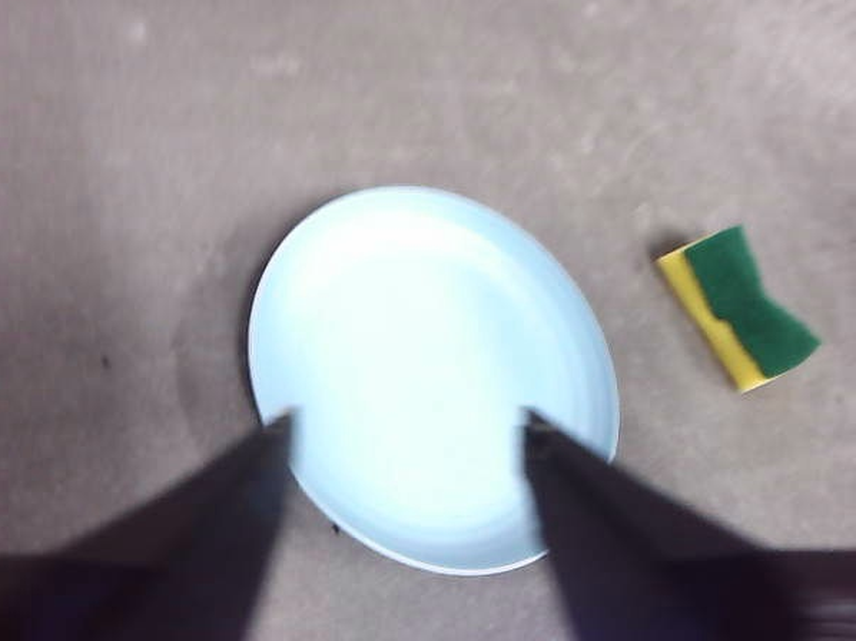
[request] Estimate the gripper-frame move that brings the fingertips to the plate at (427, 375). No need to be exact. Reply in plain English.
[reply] It's 0.01 meters to the right, 0.08 meters down and 0.19 meters forward in the gripper's frame.
